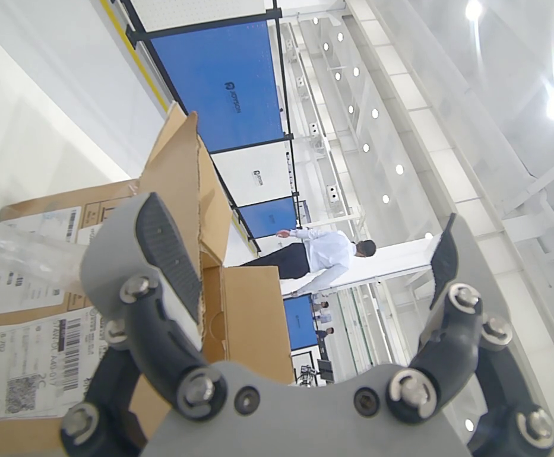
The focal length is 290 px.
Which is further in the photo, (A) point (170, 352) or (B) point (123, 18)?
(B) point (123, 18)

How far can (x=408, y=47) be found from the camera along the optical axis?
5.43 metres

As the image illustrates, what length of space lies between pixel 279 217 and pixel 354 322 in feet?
12.95

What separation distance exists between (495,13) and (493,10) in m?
0.06

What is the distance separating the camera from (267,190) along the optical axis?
14.178 feet

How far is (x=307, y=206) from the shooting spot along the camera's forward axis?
7135mm

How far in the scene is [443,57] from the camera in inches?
184.68

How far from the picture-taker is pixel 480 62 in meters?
4.13

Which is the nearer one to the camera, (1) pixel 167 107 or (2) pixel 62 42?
(2) pixel 62 42

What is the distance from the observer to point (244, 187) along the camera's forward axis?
4.17 m

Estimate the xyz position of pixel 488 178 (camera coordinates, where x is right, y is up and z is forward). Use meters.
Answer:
(3.690, 0.859, 4.516)

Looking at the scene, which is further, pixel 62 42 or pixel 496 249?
pixel 496 249

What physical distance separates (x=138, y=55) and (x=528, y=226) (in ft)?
18.11

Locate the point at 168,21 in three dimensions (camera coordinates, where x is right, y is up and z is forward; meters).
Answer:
(-0.842, 1.580, 2.063)

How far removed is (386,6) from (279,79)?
5340 millimetres

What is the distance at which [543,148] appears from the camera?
11.647 feet

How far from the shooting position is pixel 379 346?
269.04 inches

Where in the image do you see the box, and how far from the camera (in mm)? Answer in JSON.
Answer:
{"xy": [249, 316], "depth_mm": 565}
